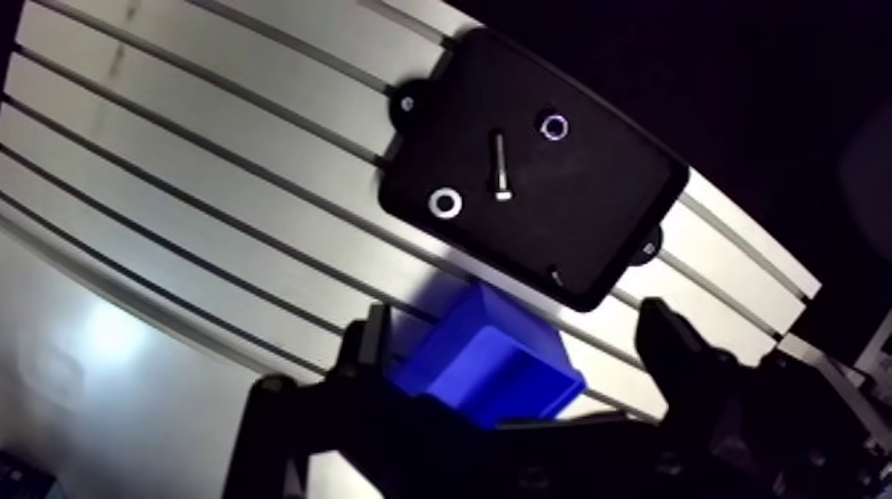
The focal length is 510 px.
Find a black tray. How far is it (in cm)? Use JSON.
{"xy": [596, 182], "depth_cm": 36.9}
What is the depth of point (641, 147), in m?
0.356
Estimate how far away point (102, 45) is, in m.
0.321
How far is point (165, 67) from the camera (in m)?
0.332
